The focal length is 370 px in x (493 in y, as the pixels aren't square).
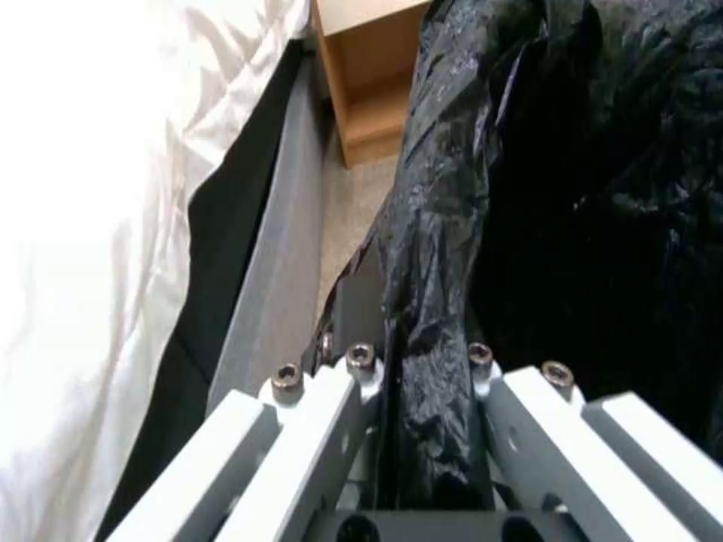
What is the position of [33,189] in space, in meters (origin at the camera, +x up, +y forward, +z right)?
(0.032, 0.193, -0.171)

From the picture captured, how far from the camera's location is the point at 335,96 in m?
0.976

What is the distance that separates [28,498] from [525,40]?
10.26 inches

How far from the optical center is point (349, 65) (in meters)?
1.223

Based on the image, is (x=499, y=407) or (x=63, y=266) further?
(x=63, y=266)

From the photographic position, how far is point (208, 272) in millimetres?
465

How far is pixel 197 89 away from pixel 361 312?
34.4 cm

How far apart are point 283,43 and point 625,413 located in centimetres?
68.5

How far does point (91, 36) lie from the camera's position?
251mm

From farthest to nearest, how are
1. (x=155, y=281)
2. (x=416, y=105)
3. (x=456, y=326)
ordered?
(x=155, y=281), (x=416, y=105), (x=456, y=326)

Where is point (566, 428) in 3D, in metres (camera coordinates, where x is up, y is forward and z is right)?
(-0.023, 0.072, 0.041)

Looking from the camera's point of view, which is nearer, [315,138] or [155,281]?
[155,281]

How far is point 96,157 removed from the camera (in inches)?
9.10

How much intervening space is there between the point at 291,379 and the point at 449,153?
0.068 meters

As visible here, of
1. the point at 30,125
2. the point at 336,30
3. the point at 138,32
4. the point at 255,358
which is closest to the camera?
the point at 30,125

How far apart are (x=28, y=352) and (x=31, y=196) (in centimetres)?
6.1

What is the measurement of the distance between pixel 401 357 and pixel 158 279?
0.776 feet

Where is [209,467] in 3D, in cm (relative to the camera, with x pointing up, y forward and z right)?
(-2.8, 7.0, -2.8)

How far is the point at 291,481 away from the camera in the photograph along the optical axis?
66 millimetres

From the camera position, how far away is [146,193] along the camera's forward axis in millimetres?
267

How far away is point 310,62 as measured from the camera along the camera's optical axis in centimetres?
111.8

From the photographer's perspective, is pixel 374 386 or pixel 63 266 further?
pixel 63 266

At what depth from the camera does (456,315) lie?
9.8 centimetres
